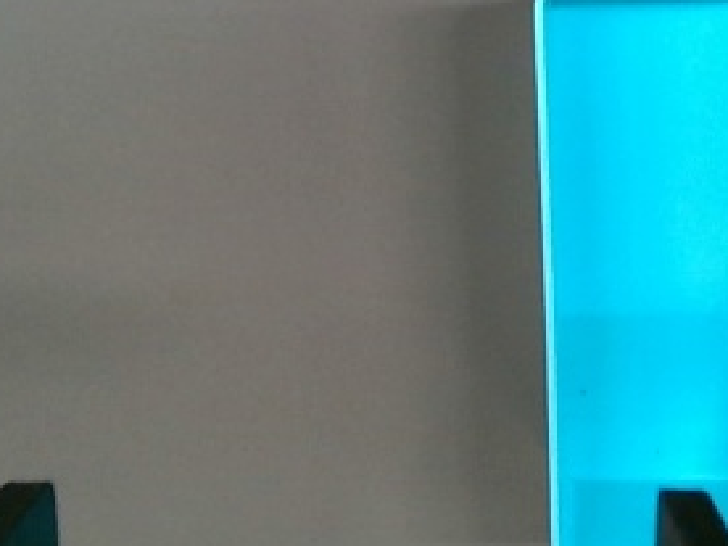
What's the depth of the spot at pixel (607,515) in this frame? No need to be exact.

roughly 60 centimetres

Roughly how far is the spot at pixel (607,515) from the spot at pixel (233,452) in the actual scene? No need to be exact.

roughly 23 centimetres

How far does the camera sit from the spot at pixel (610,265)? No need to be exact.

roughly 59 centimetres

